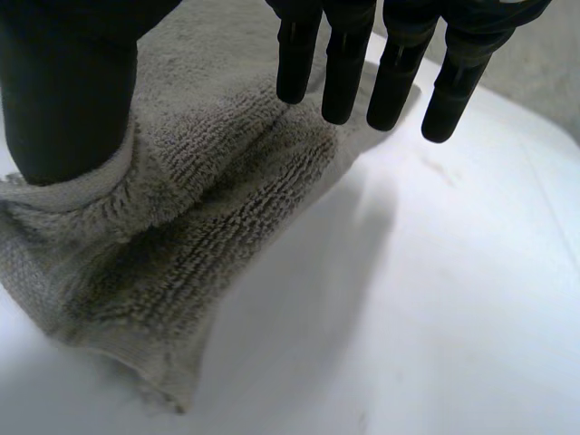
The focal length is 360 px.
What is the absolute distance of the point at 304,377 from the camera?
0.394 feet

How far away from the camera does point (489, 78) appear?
1.876ft

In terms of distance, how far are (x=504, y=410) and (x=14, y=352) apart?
170mm

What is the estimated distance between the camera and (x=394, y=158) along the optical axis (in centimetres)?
26.2

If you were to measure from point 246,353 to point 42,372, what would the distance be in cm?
5.8

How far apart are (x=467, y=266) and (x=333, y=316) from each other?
100mm

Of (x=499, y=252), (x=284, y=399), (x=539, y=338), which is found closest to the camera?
(x=284, y=399)

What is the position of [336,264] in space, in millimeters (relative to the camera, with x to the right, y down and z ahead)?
(23, 23, 164)

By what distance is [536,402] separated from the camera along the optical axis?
5.83 inches

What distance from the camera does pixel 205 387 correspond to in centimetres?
10.7

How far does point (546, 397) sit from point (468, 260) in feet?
0.24

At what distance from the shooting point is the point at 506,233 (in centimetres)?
24.3

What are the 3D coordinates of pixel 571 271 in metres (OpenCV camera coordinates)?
(0.193, 0.039, 0.240)

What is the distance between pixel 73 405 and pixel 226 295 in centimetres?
5.2

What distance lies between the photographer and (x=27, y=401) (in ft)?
0.29

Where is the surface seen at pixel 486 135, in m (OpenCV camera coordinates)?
(0.216, -0.086, 0.384)

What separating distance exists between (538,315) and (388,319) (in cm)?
10.2

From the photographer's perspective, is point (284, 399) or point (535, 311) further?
point (535, 311)

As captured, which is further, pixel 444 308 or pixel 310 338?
pixel 444 308

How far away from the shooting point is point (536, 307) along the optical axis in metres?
0.20

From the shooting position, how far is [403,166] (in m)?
0.26

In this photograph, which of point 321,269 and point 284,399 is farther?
point 321,269

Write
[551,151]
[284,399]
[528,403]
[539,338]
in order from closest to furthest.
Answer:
[284,399] → [528,403] → [539,338] → [551,151]
